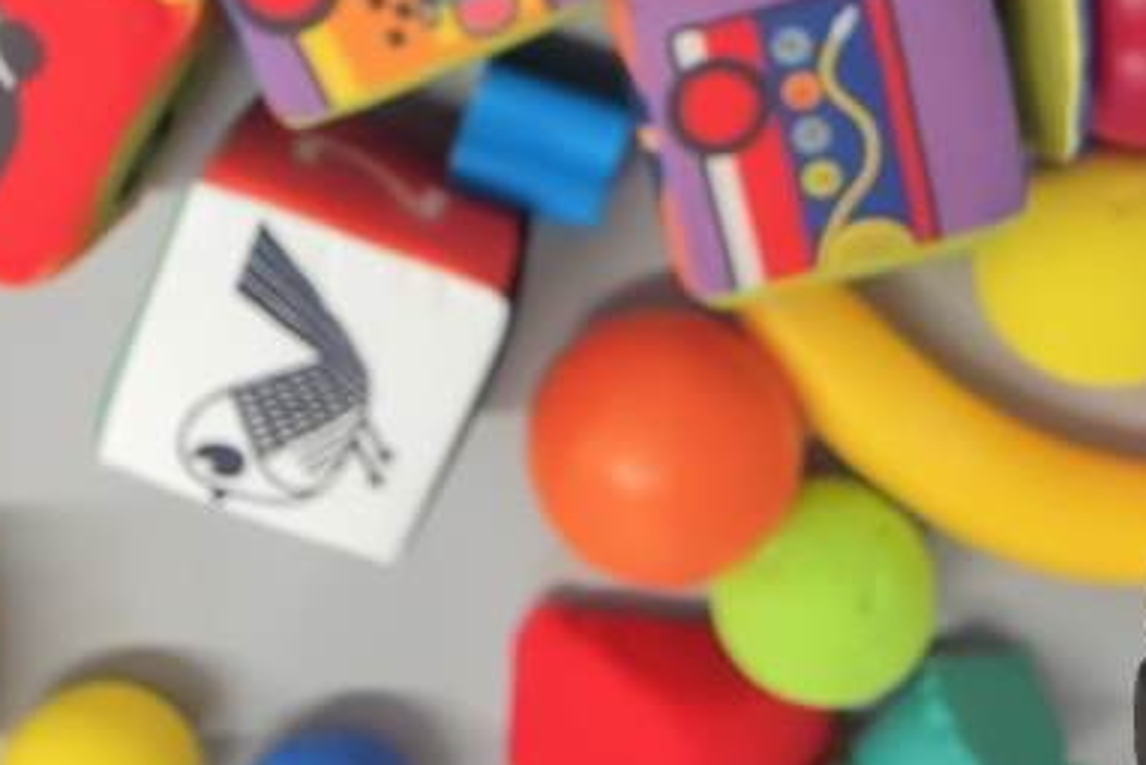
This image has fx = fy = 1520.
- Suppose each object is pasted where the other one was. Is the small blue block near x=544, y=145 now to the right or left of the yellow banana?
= right
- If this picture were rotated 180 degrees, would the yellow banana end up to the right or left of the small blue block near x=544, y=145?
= left
